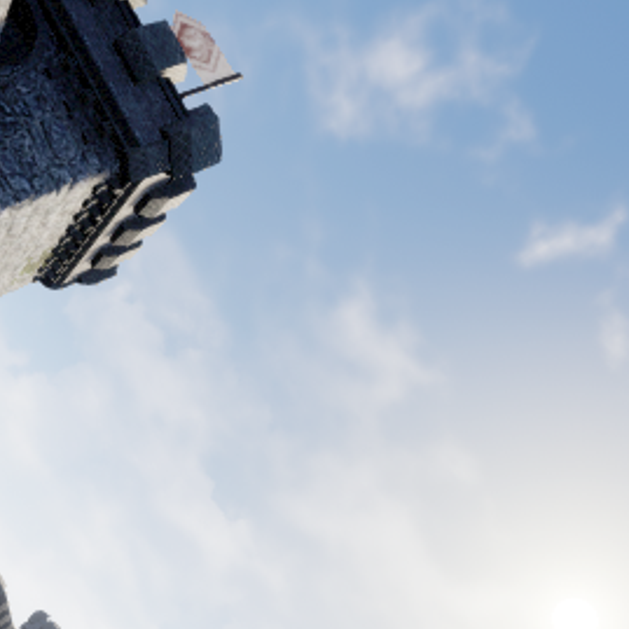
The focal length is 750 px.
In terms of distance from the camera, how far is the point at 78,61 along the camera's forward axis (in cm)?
2247

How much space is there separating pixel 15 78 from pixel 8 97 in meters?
0.63

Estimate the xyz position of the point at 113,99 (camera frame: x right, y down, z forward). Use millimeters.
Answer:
(-5963, -5990, 22622)

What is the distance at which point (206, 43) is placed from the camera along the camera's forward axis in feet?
93.4

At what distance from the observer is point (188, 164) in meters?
23.7

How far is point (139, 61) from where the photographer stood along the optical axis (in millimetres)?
23104

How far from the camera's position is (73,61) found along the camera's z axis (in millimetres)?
22431

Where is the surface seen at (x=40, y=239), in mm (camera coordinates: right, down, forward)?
(-9214, -2368, 24868)

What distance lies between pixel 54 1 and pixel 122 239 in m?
8.00

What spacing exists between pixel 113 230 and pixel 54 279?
4368 millimetres

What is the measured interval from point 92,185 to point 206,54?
7.93 metres

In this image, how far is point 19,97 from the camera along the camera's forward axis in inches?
848

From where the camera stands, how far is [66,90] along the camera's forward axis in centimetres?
2244

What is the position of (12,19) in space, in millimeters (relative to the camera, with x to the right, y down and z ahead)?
(-9125, -8519, 23332)

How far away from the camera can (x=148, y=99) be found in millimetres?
23338

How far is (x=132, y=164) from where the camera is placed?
74.2 feet
